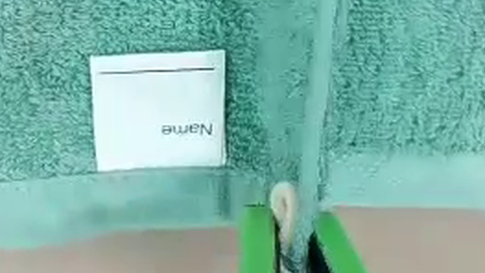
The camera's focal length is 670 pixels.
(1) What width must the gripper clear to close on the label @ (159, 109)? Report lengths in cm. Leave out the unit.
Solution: 3.2
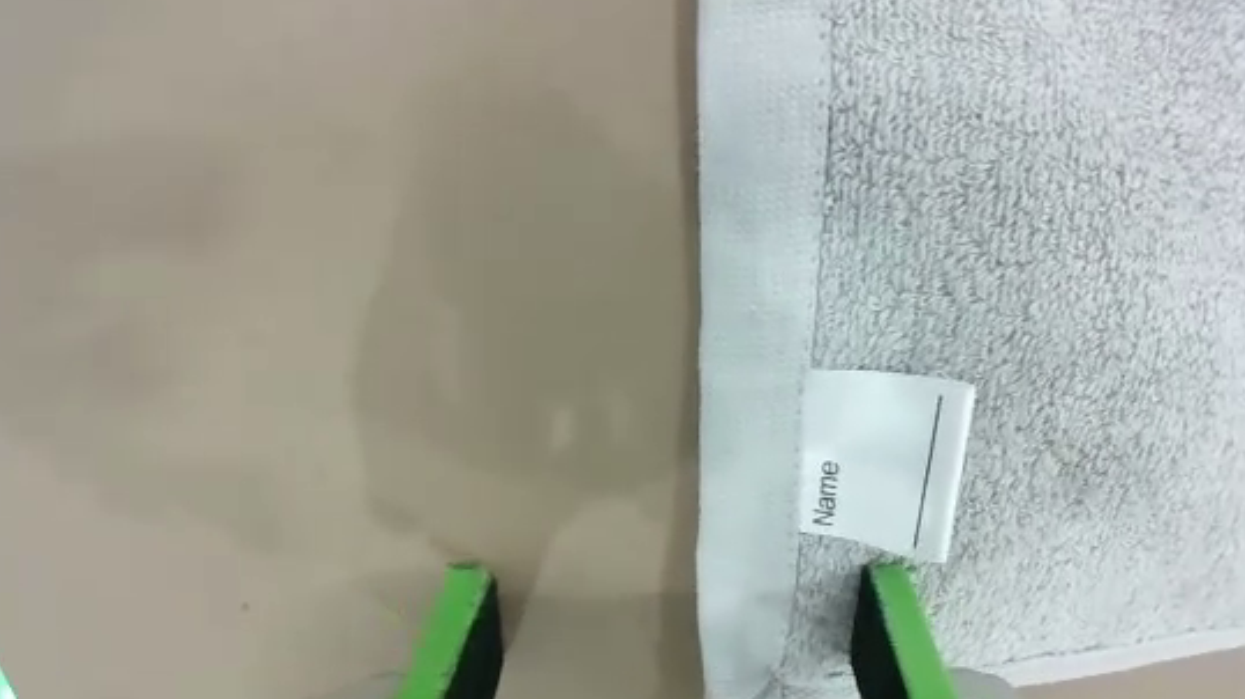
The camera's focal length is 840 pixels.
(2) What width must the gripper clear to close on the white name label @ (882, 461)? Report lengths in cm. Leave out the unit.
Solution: 2.7
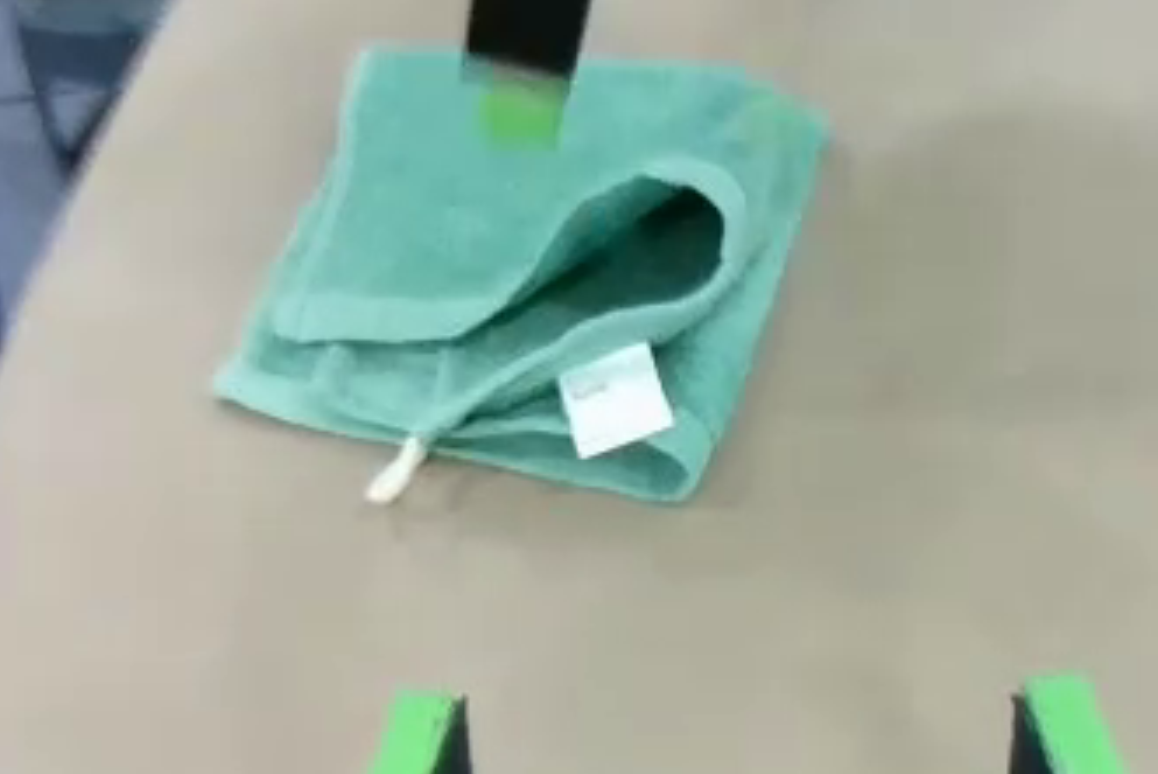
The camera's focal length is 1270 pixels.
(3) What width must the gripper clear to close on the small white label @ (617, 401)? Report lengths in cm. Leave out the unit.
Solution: 3.3
